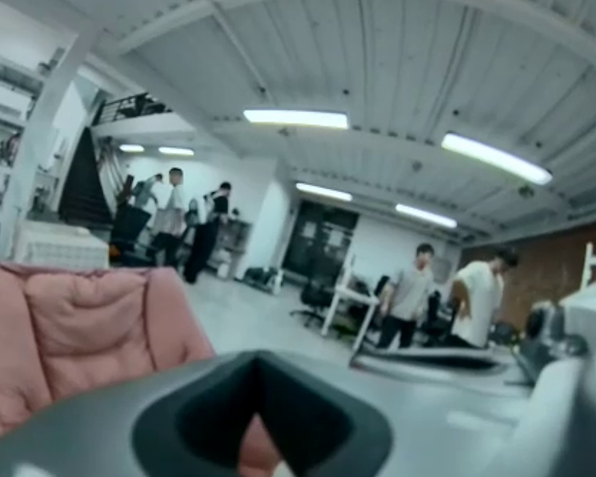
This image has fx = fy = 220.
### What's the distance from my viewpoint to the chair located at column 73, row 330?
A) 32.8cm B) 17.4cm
A

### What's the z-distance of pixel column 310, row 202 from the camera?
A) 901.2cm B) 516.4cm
B

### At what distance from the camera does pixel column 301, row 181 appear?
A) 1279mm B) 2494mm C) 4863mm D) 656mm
C

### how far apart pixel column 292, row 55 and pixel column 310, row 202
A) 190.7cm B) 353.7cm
B

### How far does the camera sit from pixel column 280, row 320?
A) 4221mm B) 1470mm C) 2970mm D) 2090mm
C

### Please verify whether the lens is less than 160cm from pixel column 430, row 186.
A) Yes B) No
B

